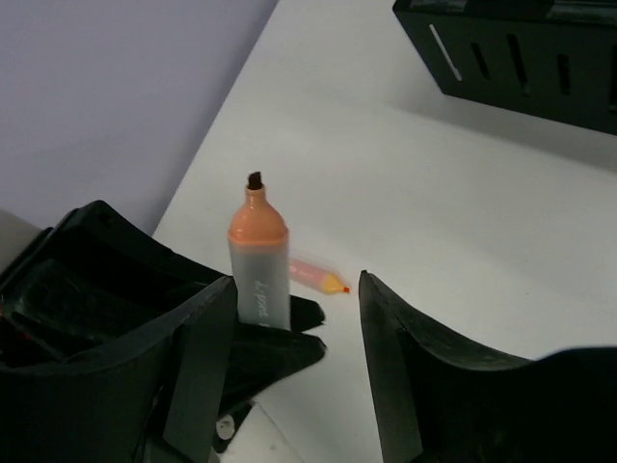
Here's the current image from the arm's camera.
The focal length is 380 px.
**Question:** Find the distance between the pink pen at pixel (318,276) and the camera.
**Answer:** It's roughly 415 mm from the lens.

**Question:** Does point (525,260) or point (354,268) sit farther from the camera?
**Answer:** Point (354,268) is further away.

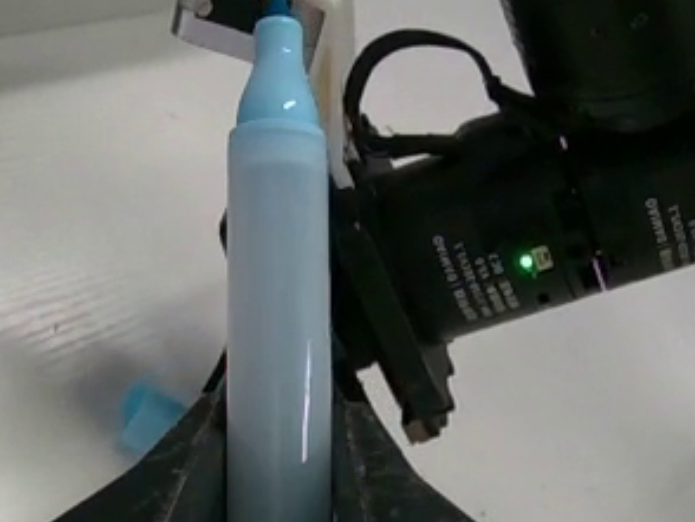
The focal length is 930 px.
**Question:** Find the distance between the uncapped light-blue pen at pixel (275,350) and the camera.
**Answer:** It's roughly 121 mm from the lens.

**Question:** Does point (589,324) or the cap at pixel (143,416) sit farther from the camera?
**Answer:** Point (589,324) is further away.

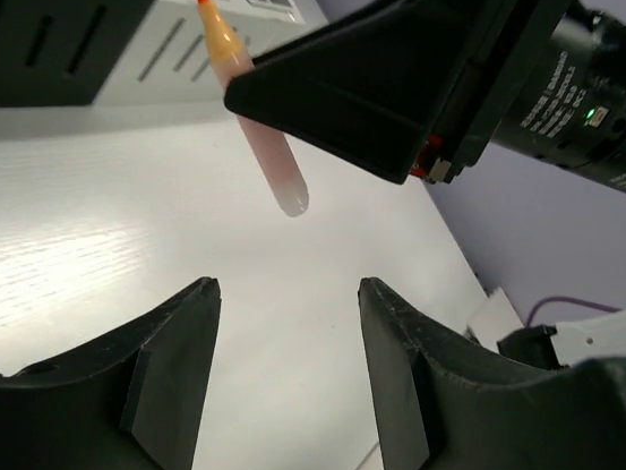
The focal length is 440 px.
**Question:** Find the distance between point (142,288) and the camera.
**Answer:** It's roughly 339 mm from the lens.

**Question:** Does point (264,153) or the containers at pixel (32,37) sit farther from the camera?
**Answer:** The containers at pixel (32,37) is further away.

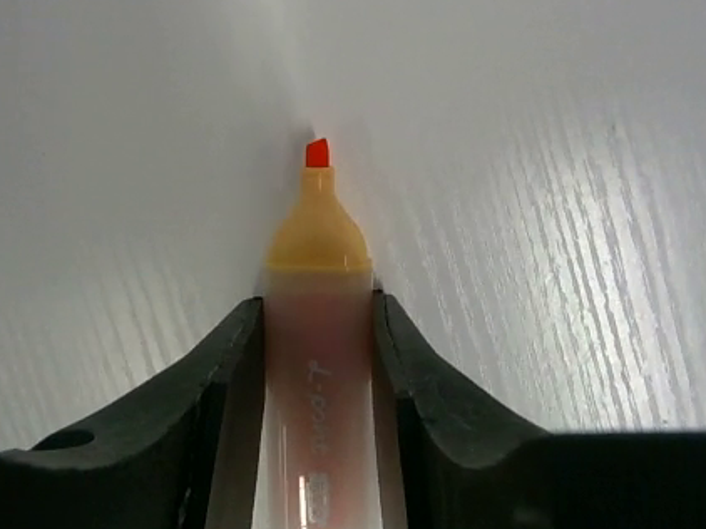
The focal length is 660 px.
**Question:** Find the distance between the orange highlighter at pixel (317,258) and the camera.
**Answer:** It's roughly 138 mm from the lens.

